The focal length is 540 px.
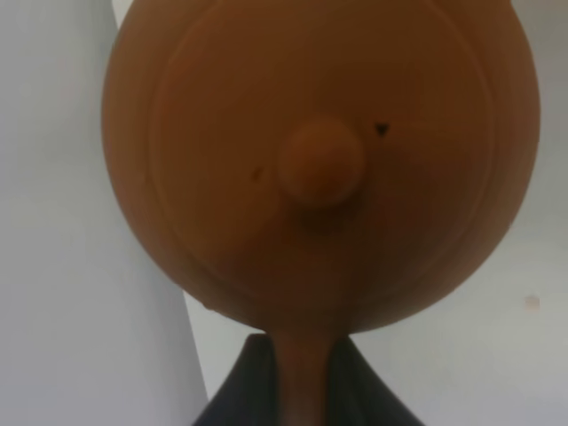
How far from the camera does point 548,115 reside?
176 mm

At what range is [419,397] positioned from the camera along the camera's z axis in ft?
0.86

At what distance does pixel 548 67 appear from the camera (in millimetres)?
170

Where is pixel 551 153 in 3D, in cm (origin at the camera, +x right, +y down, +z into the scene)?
(8.8, -1.9, 17.9)

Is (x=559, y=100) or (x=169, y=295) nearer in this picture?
(x=559, y=100)

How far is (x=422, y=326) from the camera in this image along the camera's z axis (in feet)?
0.80

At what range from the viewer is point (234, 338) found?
10.65 inches

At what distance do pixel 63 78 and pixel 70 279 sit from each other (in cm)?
9.7

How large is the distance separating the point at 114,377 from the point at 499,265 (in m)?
0.20

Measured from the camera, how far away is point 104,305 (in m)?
0.28

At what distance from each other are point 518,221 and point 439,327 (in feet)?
0.22

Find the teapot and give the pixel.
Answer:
(319, 160)

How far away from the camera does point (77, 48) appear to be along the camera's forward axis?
235mm

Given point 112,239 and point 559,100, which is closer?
point 559,100

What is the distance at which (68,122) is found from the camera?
248 millimetres

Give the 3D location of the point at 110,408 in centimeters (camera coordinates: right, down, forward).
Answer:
(-9.2, 10.7, 29.3)
